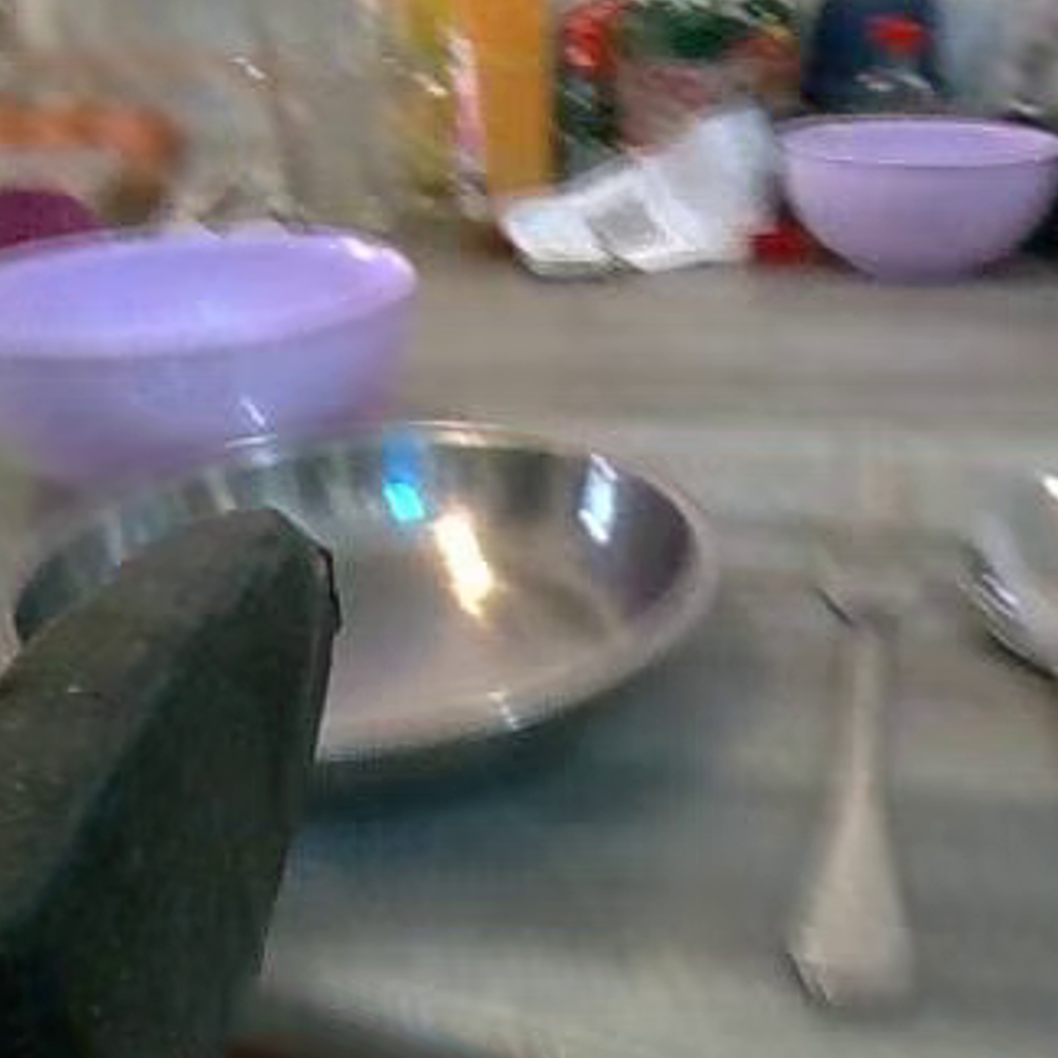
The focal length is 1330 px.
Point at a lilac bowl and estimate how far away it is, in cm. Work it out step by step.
Position in the image: (880, 184)
Edges: (791, 200), (1053, 200)
Size in the image = 1053 - 791 = 262 px
True size ≈ 12.5 cm
Distance from the camera = focal length · true size / size in the image = 1330 · 12.5 / 262 = 63.5 cm
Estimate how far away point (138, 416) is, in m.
0.35
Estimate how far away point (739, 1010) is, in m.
0.21
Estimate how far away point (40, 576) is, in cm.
30.7
